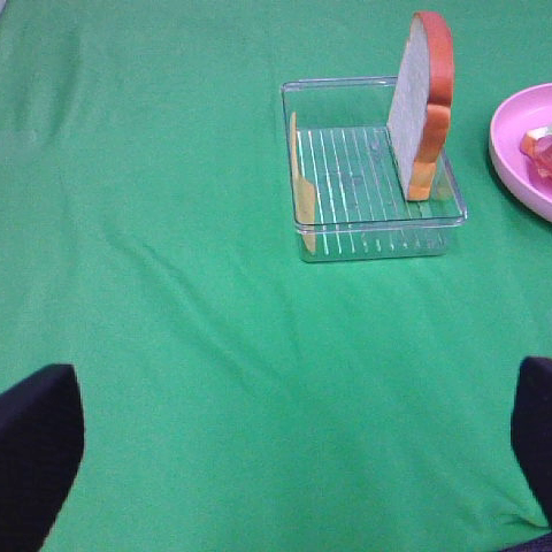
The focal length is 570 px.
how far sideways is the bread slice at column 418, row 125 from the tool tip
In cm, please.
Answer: 10.3 cm right, more or less.
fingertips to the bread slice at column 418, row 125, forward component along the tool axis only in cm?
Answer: About 36.3 cm.
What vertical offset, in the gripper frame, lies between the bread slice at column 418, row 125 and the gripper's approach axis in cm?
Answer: Around 0.4 cm up, I think.
